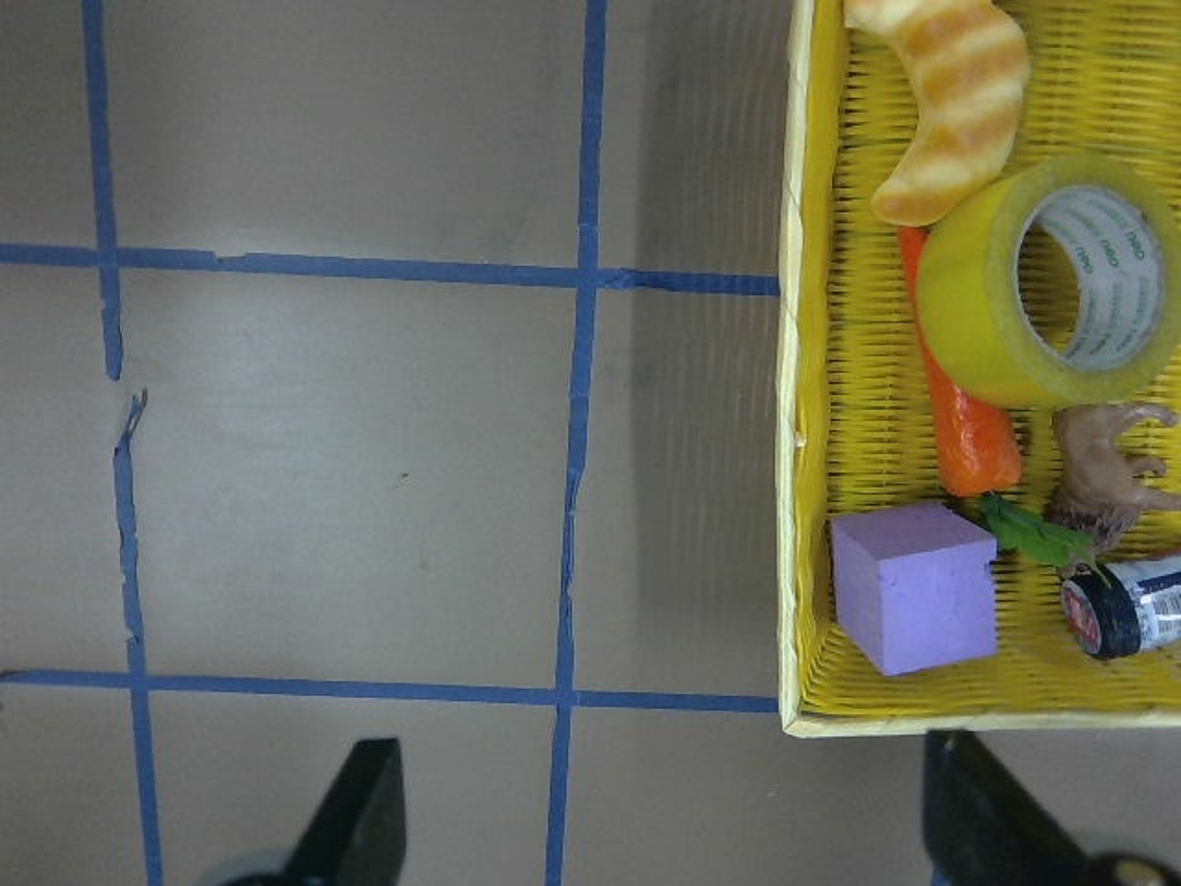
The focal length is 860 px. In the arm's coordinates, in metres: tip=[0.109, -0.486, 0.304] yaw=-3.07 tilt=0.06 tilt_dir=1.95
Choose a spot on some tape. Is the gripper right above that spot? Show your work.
Tape: pixel (1113, 226)
Going straight down, the gripper lands at: (609, 460)
Offset right in the picture ≈ 0.232 m
Offset up in the picture ≈ 0.113 m
Picture right, in the arm's axes = (cos(yaw), sin(yaw)) = (cos(-3.07), sin(-3.07)) = (-0.997, -0.072)
Picture up, in the arm's axes = (-sin(yaw), cos(yaw)) = (0.072, -0.997)
Move = offset right × picture right + offset up × picture up = 0.232 × (-0.997, -0.072) + 0.113 × (0.072, -0.997) = (-0.223, -0.129) m
New position = tip + move = (0.109, -0.486) + (-0.223, -0.129) = (-0.114, -0.615) m
Length of the move = √((-0.223)² + (-0.129)²) = 0.258 m
Lined up (within 0.02 m)? 0.258 ≥ 0.02, so no
